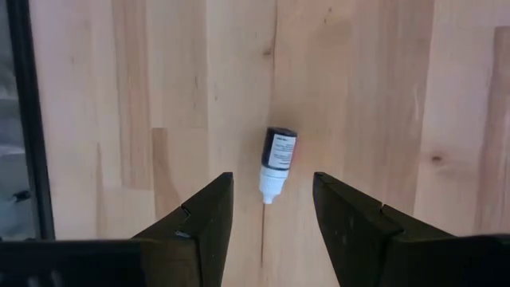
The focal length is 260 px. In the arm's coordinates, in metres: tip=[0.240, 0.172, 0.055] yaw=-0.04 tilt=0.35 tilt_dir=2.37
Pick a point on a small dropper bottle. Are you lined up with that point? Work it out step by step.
Small dropper bottle: pixel (280, 136)
Where the gripper would land: (291, 162)
Offset right in the picture ≈ -0.007 m
Offset up in the picture ≈ 0.016 m
Picture right, in the arm's axes = (cos(yaw), sin(yaw)) = (cos(-0.04), sin(-0.04)) = (0.999, -0.040)
Picture up, in the arm's axes = (-sin(yaw), cos(yaw)) = (0.040, 0.999)
Move = offset right · picture right + offset up · picture up = -0.007 · (0.999, -0.040) + 0.016 · (0.040, 0.999) = (-0.006, 0.016) m
Goal = tip + move = (0.240, 0.172) + (-0.006, 0.016) = (0.234, 0.188) m
Distance to move = √((-0.006)² + 0.016²) = 0.017 m
Lined up (within 0.02 m)? 0.017 < 0.02, so yes
